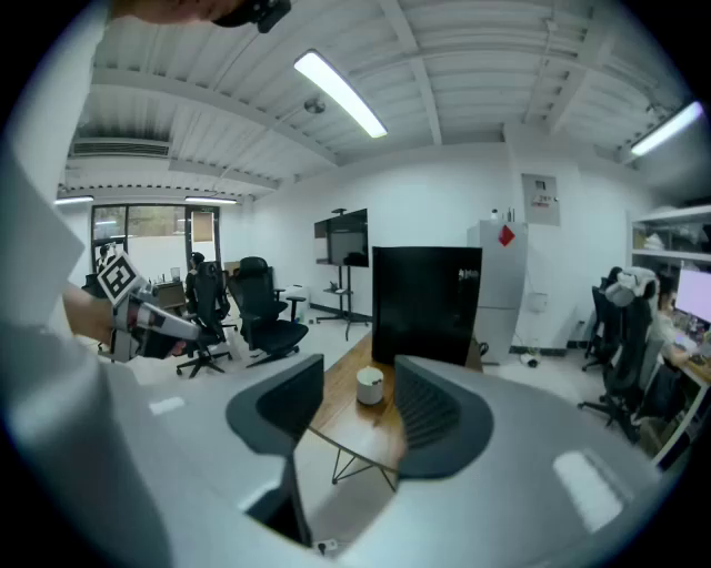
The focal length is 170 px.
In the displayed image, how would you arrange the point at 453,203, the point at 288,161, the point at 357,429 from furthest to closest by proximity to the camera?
the point at 288,161
the point at 453,203
the point at 357,429

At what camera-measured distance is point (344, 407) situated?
0.440m

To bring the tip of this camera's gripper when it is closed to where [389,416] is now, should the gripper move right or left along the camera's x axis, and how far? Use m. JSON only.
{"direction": "right", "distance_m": 0.104}

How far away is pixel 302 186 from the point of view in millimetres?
3154

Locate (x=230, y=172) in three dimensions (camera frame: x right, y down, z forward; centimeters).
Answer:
(-254.4, -211.4, 256.2)

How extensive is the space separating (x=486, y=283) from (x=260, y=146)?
3.576 meters

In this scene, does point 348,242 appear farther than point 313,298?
No

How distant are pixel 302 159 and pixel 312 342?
3.080 metres

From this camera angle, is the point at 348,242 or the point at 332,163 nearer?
the point at 348,242

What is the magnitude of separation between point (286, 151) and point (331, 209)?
128.6 cm

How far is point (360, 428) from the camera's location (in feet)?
1.197

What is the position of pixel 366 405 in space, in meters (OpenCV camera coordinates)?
(0.030, 0.406, 0.448)

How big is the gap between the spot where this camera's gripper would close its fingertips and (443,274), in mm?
495

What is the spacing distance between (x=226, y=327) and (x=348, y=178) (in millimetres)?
3282

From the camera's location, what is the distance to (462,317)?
0.489 m

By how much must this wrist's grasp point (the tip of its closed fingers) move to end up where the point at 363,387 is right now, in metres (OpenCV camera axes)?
(0.029, 0.276, 0.333)

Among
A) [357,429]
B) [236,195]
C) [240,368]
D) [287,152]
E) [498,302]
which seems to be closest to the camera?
[357,429]

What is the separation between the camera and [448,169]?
5.987ft

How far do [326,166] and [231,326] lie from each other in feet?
10.851

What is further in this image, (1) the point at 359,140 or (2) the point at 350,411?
(1) the point at 359,140

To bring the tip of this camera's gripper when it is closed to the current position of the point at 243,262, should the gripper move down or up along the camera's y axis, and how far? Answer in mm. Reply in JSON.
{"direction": "up", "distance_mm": 191}

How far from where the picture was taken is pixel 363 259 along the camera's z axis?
1.993 m

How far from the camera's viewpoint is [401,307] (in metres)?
0.588

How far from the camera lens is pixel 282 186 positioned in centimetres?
349.1

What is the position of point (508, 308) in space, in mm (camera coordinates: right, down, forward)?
(1485, 315, 1285)

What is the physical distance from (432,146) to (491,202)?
3.671ft

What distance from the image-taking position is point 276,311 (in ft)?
5.583
